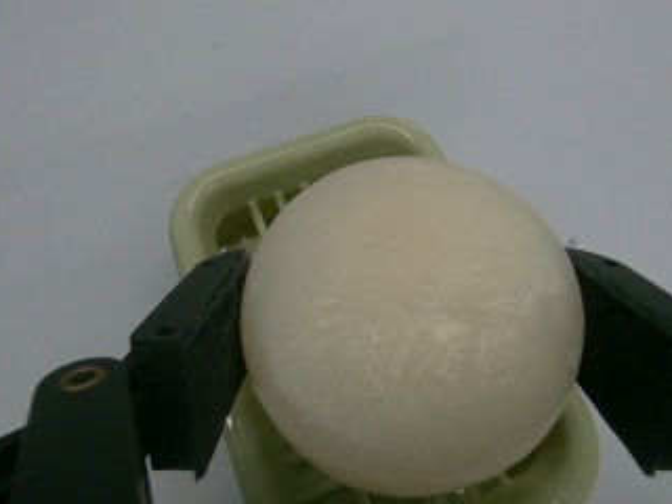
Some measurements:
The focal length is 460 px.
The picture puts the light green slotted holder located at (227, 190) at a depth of 13.7cm.
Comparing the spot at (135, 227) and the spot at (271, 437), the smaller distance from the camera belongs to the spot at (271, 437).
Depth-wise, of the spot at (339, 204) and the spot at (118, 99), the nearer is the spot at (339, 204).
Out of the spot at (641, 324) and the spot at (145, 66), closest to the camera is the spot at (641, 324).
